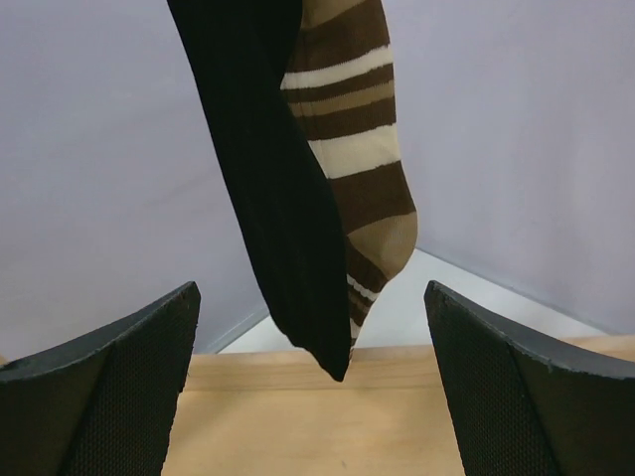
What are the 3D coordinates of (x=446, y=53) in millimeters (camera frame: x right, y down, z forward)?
(134, -192, 400)

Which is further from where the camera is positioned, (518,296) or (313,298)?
(518,296)

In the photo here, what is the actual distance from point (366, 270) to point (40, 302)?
0.368m

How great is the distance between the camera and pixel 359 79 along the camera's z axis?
0.657ft

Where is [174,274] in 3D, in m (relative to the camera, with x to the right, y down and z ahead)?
(-0.186, 0.048, 0.501)

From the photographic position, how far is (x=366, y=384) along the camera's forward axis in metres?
0.395

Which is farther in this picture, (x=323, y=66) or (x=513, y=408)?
(x=323, y=66)

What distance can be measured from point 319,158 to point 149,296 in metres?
0.361

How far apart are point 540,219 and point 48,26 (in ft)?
1.680

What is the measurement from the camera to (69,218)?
1.322ft

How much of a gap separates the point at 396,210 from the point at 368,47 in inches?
3.51

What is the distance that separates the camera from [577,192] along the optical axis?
1.207 ft

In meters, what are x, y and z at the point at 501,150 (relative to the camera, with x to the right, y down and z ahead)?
(0.194, -0.092, 0.409)

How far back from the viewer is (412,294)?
0.502m

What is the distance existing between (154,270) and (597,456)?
0.489m

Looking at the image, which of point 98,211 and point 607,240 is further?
point 98,211

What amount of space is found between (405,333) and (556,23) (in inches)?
13.07

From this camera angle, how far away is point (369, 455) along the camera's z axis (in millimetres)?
347

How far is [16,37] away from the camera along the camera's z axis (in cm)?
33.1

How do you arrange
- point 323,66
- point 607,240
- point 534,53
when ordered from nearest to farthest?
point 323,66 < point 534,53 < point 607,240

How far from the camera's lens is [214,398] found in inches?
16.98

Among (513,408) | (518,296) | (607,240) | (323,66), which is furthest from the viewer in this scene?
(518,296)

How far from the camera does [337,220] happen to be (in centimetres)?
20.3
